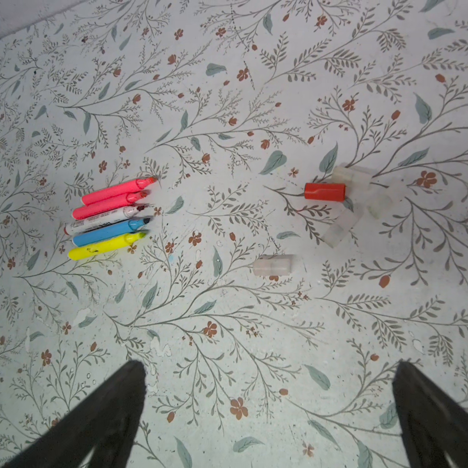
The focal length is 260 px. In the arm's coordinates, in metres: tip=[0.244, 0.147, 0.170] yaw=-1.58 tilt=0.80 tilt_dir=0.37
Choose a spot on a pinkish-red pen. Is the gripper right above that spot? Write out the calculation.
Pinkish-red pen: pixel (138, 184)
Where the gripper would land: (328, 331)
Offset right in the picture ≈ -0.227 m
Offset up in the picture ≈ 0.163 m
Picture right, in the arm's axes = (cos(yaw), sin(yaw)) = (cos(-1.58), sin(-1.58)) = (-0.009, -1.000)
Picture up, in the arm's axes = (-sin(yaw), cos(yaw)) = (1.000, -0.009)
Move = offset right × picture right + offset up × picture up = -0.227 × (-0.009, -1.000) + 0.163 × (1.000, -0.009) = (0.165, 0.226) m
Target = tip + move = (0.244, 0.147) + (0.165, 0.226) = (0.409, 0.373) m
Length of the move = √(0.165² + 0.226²) = 0.280 m
Lined up (within 0.02 m)? 0.280 ≥ 0.02, so no
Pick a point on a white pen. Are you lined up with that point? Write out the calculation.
White pen: pixel (117, 215)
Where the gripper would land: (328, 331)
Offset right in the picture ≈ -0.252 m
Offset up in the picture ≈ 0.126 m
Picture right, in the arm's axes = (cos(yaw), sin(yaw)) = (cos(-1.58), sin(-1.58)) = (-0.009, -1.000)
Picture up, in the arm's axes = (-sin(yaw), cos(yaw)) = (1.000, -0.009)
Move = offset right × picture right + offset up × picture up = -0.252 × (-0.009, -1.000) + 0.126 × (1.000, -0.009) = (0.128, 0.251) m
Target = tip + move = (0.244, 0.147) + (0.128, 0.251) = (0.372, 0.398) m
Length of the move = √(0.128² + 0.251²) = 0.282 m
Lined up (within 0.02 m)? 0.282 ≥ 0.02, so no
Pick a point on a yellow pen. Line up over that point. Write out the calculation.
Yellow pen: pixel (123, 241)
Where the gripper would land: (328, 331)
Offset right in the picture ≈ -0.242 m
Offset up in the picture ≈ 0.094 m
Picture right, in the arm's axes = (cos(yaw), sin(yaw)) = (cos(-1.58), sin(-1.58)) = (-0.009, -1.000)
Picture up, in the arm's axes = (-sin(yaw), cos(yaw)) = (1.000, -0.009)
Move = offset right × picture right + offset up × picture up = -0.242 × (-0.009, -1.000) + 0.094 × (1.000, -0.009) = (0.096, 0.241) m
Target = tip + move = (0.244, 0.147) + (0.096, 0.241) = (0.340, 0.388) m
Length of the move = √(0.096² + 0.241²) = 0.259 m
Lined up to begin with (within 0.02 m)? 0.259 ≥ 0.02, so no
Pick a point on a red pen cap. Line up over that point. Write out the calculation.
Red pen cap: pixel (331, 192)
Where the gripper would land: (328, 331)
Offset right in the picture ≈ 0.013 m
Offset up in the picture ≈ 0.118 m
Picture right, in the arm's axes = (cos(yaw), sin(yaw)) = (cos(-1.58), sin(-1.58)) = (-0.009, -1.000)
Picture up, in the arm's axes = (-sin(yaw), cos(yaw)) = (1.000, -0.009)
Move = offset right × picture right + offset up × picture up = 0.013 × (-0.009, -1.000) + 0.118 × (1.000, -0.009) = (0.118, -0.014) m
Target = tip + move = (0.244, 0.147) + (0.118, -0.014) = (0.362, 0.133) m
Length of the move = √(0.118² + (-0.014)²) = 0.119 m
Lined up to begin with (within 0.02 m)? 0.119 ≥ 0.02, so no
